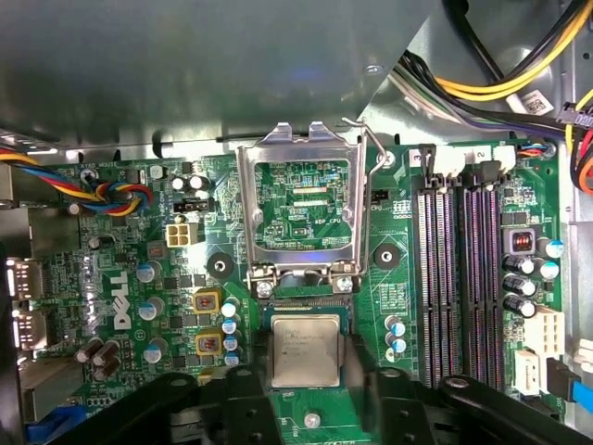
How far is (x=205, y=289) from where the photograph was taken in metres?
0.166

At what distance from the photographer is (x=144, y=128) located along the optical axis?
0.470ft

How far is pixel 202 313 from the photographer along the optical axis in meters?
0.166

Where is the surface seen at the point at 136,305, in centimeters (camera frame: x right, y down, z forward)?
(-7.3, 3.5, 16.8)

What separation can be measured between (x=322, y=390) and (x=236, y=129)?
124 millimetres

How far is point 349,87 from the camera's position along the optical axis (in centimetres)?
11.0

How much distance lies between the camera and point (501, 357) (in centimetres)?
16.5

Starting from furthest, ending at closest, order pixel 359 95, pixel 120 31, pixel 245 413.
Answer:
1. pixel 359 95
2. pixel 245 413
3. pixel 120 31

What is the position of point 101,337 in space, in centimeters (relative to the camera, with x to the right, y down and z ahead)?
(-9.0, 5.0, 16.9)

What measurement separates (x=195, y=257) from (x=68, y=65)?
99 millimetres

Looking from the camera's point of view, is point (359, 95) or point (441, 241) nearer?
point (359, 95)

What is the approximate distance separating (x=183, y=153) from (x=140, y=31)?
0.107 metres

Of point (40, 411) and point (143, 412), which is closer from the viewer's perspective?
point (143, 412)

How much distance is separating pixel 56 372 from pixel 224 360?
0.227 ft

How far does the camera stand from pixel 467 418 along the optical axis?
0.310ft

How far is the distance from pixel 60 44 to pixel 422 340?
6.60 inches

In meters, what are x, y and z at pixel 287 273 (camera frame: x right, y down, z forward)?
(-0.003, 0.019, 0.164)

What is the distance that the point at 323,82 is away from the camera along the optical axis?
10.4cm

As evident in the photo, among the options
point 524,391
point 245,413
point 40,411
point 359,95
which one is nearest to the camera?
point 245,413

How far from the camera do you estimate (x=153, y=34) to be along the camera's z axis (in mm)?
71

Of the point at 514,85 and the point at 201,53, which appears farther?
the point at 514,85

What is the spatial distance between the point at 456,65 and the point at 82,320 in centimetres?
21.3

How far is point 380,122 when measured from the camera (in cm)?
17.5
